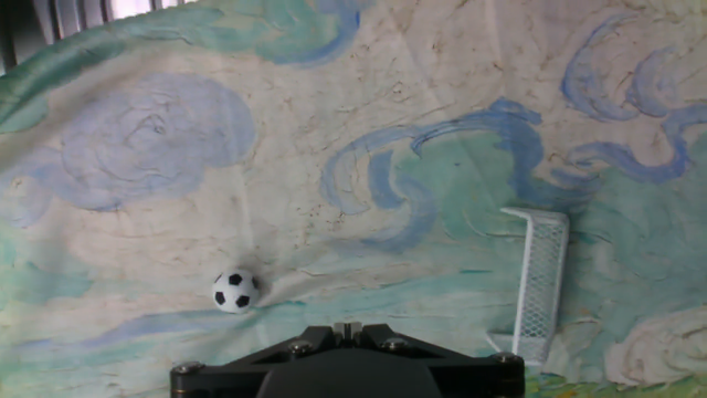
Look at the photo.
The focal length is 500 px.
Pixel (238, 119) — depth?
About 39.9 centimeters.
Could you estimate how far pixel (54, 134) is from the camera?
Pixel (54, 134) sits about 38.7 centimeters away.
the camera and pixel (143, 281) more than 90 centimeters apart?
No
the camera and pixel (99, 160) more than 20 centimeters apart?
Yes
